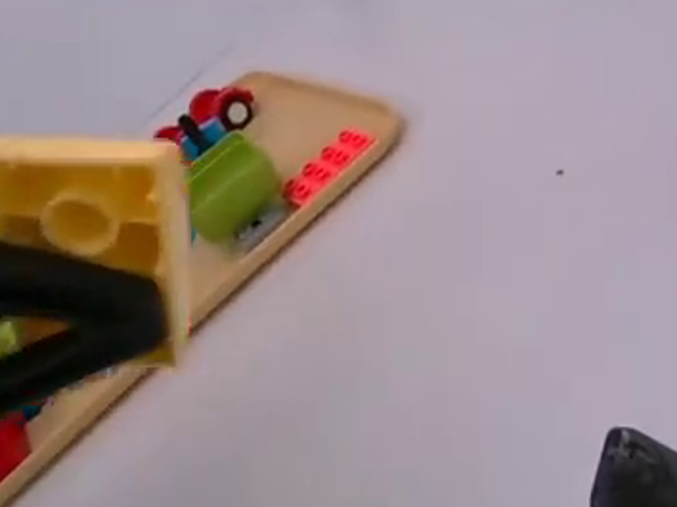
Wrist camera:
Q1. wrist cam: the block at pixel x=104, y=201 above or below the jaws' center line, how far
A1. up: 20 millimeters

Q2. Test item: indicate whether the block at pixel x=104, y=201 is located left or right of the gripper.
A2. left

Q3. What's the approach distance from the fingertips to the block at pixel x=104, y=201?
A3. 38 millimeters

